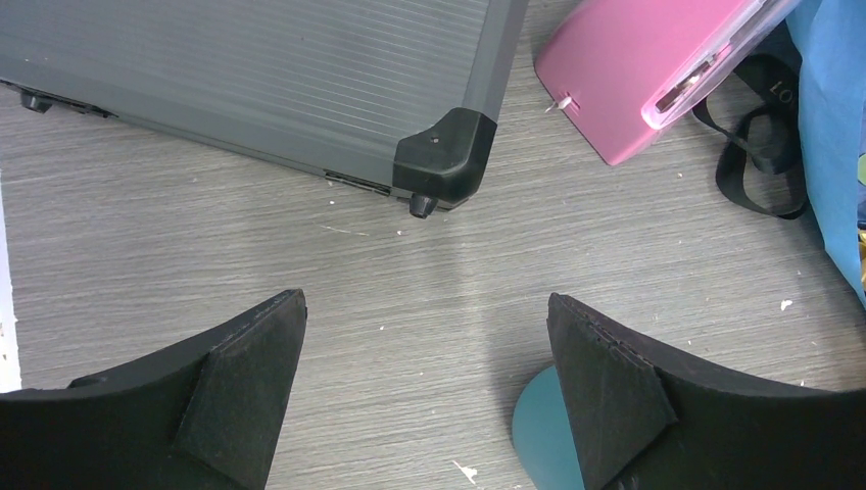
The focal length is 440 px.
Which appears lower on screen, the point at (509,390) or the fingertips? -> the point at (509,390)
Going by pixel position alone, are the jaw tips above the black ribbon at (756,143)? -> no
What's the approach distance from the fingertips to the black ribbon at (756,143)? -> 204 millimetres
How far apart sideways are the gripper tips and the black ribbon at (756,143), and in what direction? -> right by 262 millimetres
